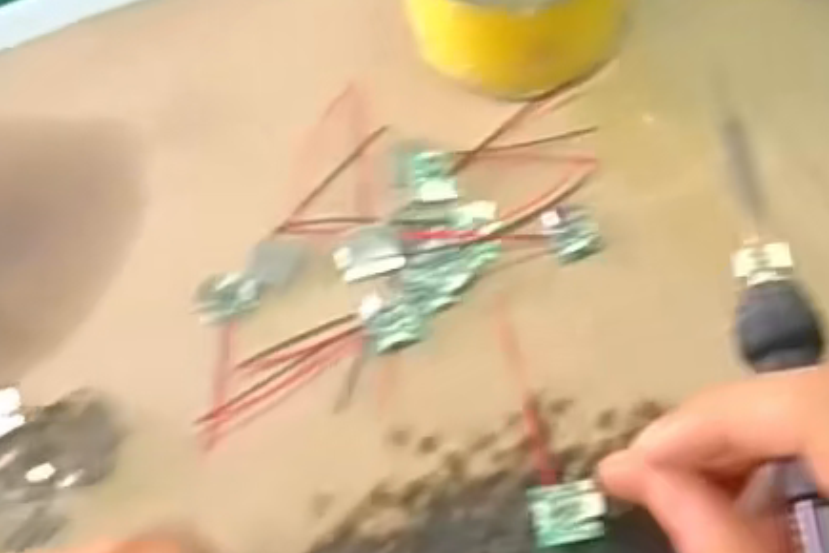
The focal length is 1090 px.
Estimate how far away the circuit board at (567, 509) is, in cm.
33.4
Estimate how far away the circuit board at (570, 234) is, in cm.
39.0
